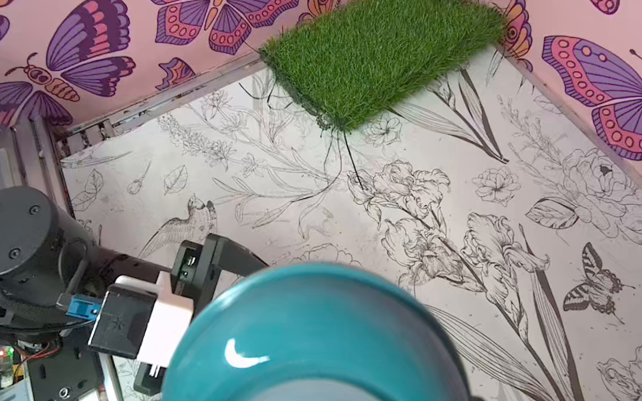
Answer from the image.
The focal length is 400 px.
range to the point at 265,31:
731 mm.
range to the point at 383,19:
660 mm.
range to the point at 457,223:
540 mm.
range to the point at 499,183:
565 mm.
